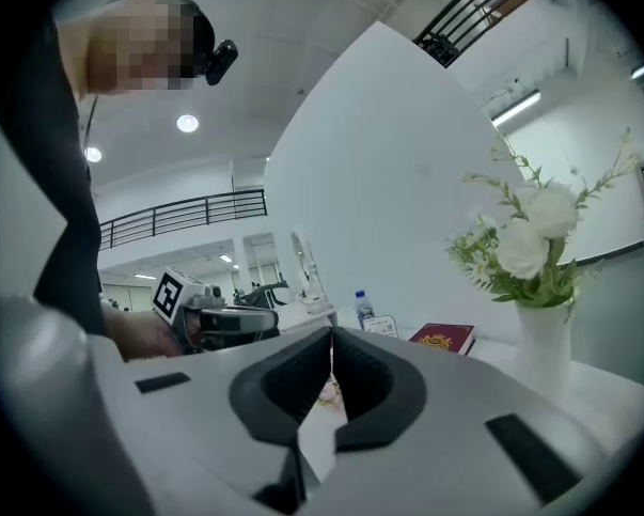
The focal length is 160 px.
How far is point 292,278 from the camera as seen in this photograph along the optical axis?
7.505 ft

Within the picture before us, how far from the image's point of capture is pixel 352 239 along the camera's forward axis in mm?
858

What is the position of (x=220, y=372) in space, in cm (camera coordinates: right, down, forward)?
(-4.0, 4.5, 5.0)

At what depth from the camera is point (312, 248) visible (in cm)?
145.8

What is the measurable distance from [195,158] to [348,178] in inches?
220.77

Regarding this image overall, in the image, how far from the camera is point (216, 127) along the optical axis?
10.788ft

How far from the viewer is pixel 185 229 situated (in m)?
3.382

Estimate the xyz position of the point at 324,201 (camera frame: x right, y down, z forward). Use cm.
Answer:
(1.3, -39.0, 106.4)

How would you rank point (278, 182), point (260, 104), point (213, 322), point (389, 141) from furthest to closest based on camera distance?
1. point (260, 104)
2. point (278, 182)
3. point (389, 141)
4. point (213, 322)

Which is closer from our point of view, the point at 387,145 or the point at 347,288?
the point at 387,145

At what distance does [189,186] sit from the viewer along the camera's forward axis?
359.3cm

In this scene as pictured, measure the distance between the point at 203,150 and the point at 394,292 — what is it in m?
5.913

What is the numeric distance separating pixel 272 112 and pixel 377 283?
535.6 centimetres

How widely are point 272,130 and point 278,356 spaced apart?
5680 mm

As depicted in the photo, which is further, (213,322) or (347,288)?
(347,288)

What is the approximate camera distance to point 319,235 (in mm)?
1249

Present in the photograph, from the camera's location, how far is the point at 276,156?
2.153 m

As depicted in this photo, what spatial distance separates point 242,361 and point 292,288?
7.790 ft

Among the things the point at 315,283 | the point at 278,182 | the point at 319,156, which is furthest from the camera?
the point at 278,182

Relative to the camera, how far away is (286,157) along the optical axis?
167.8cm

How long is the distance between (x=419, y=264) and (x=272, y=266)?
4.343 meters

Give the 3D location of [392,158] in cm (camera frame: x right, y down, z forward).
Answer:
(26.0, -36.7, 49.9)
